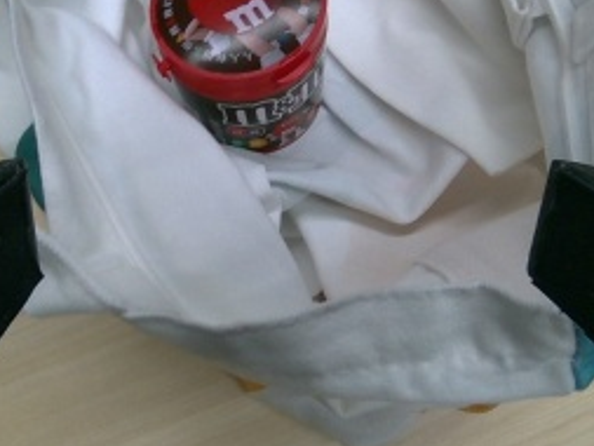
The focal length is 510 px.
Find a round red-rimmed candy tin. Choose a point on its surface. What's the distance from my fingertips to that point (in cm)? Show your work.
Where the fingertips would meet: pixel (292, 185), depth ≈ 11.2 cm
Round red-rimmed candy tin: pixel (238, 5), depth ≈ 17.8 cm
Forward = object depth - fingertip depth = 17.8 - 11.2 = 6.6 cm
Right of the fingertips ≈ -1.3 cm
Down from the fingertips ≈ -6.2 cm
Distance = sqrt(forward^2 + right^2 + down^2) = sqrt(6.6^2 + (-1.3)^2 + (-6.2)^2) = 9.1 cm
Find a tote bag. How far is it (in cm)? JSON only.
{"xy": [318, 261], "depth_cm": 20.4}
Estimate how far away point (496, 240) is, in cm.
18.2
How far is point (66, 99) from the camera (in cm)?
18.9
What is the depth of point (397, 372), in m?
0.136
